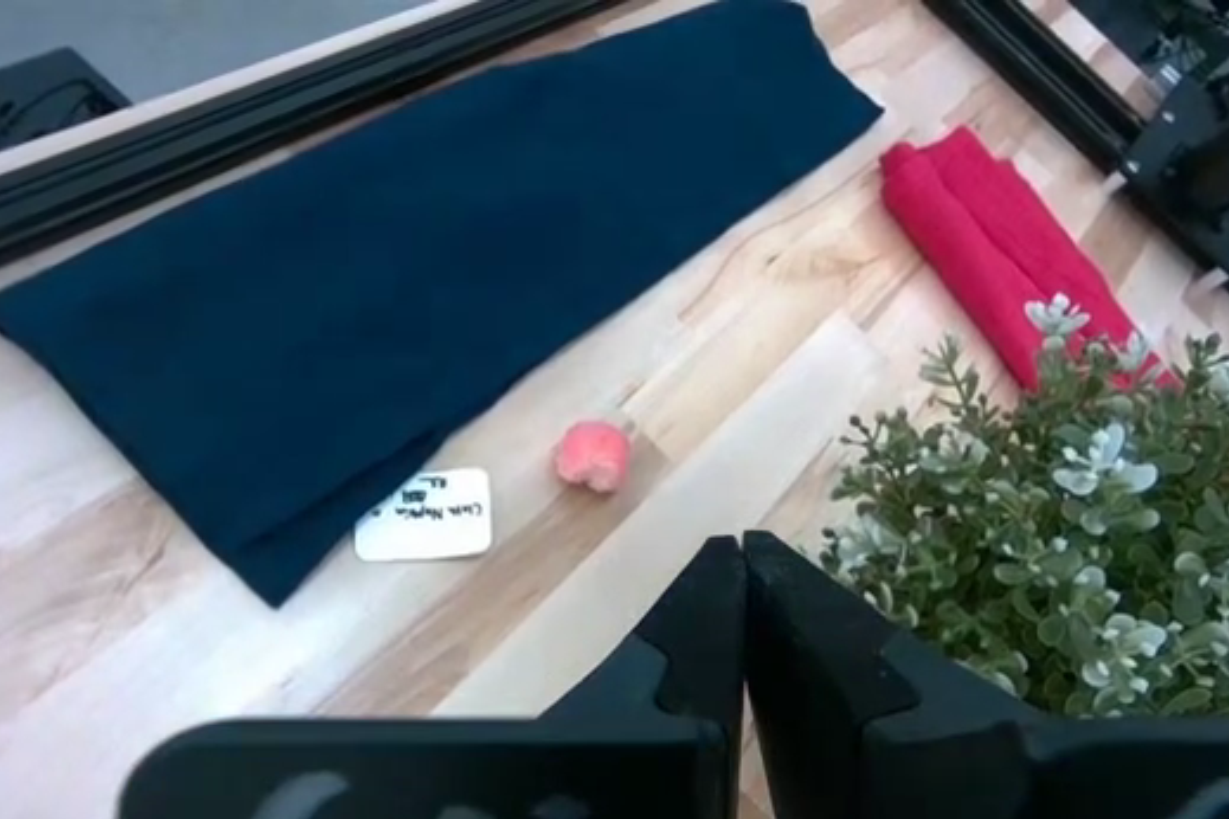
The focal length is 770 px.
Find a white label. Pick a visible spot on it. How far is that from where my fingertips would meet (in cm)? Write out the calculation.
Where the fingertips would meet: at (737, 568), depth ≈ 11.0 cm
White label: at (422, 512), depth ≈ 29.4 cm
Ahead = object depth - fingertip depth = 29.4 - 11.0 = 18.4 cm
Right of the fingertips ≈ -10.3 cm
Down from the fingertips ≈ 1.1 cm
Total distance = √(ahead² + right² + down²) = √(18.4² + (-10.3)² + 1.1²) = 21.1 cm
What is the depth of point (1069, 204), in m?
0.572
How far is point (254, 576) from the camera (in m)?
0.262
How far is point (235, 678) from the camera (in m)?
0.249
